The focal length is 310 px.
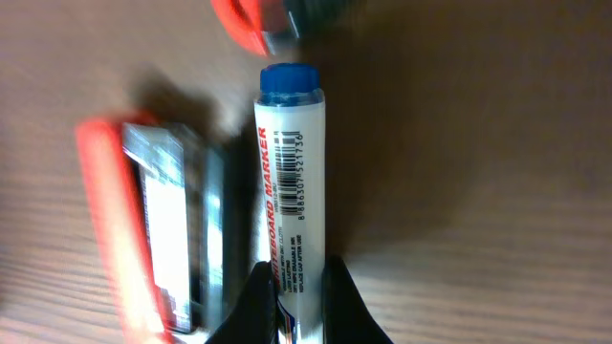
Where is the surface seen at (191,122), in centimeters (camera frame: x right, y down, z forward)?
(-3.4, -1.5, 9.5)

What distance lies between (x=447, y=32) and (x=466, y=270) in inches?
2.75

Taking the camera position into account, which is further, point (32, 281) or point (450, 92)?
point (32, 281)

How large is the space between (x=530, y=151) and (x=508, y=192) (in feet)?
0.04

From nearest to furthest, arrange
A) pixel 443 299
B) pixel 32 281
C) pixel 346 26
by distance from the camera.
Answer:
pixel 346 26 < pixel 443 299 < pixel 32 281

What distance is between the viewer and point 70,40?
0.307ft

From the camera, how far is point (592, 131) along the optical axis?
77 millimetres

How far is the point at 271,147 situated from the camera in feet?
0.22

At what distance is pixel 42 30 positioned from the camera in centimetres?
9.4

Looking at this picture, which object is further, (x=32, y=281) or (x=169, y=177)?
(x=32, y=281)

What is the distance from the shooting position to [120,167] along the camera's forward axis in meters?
0.08

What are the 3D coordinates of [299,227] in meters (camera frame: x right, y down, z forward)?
(-0.001, 0.014, 0.074)

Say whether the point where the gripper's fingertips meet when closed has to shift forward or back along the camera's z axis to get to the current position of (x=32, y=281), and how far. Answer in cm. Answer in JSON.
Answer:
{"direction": "forward", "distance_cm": 3.8}

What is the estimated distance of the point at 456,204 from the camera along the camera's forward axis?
8.9cm

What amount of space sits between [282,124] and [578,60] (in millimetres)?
72

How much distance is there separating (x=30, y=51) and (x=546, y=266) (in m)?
0.17

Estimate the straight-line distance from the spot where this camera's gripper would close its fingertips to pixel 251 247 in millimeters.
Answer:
22

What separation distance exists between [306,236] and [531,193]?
6.3cm

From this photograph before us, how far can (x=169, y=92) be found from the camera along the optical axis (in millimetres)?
93

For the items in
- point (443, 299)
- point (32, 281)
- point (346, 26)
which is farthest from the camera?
point (32, 281)

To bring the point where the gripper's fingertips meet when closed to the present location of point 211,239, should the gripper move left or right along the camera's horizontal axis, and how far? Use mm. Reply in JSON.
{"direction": "left", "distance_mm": 27}

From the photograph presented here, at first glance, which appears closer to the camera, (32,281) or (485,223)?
(485,223)

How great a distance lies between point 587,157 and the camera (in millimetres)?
79

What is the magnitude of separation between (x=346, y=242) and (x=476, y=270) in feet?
0.13

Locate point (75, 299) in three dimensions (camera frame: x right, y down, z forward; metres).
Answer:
(-0.098, 0.056, 0.132)

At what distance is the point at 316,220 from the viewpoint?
7.5 centimetres

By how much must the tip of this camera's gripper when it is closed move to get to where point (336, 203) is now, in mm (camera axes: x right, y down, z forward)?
(10, -25, 1)
